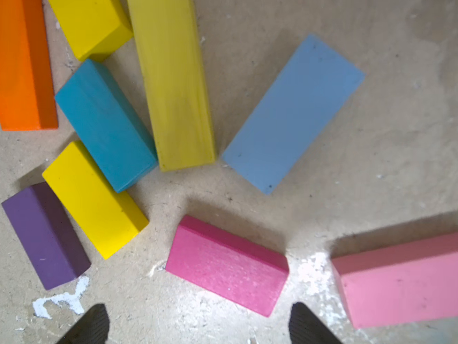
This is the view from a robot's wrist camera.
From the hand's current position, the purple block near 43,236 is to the left.
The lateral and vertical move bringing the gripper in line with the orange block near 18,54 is 97 millimetres to the left and 89 millimetres up.
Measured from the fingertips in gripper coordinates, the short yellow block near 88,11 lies 53 millimetres to the left, 106 millimetres up and 74 millimetres forward.
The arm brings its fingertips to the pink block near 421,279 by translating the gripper 99 millimetres to the right, 6 millimetres up and 13 millimetres forward.
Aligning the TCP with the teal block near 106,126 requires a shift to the left.
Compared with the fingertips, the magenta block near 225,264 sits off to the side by 15 millimetres to the right.
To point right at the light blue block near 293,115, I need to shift 42 millimetres to the right and 66 millimetres up.
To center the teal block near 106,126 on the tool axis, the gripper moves 48 millimetres to the left and 57 millimetres up.
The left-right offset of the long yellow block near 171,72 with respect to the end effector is 13 millimetres to the left.
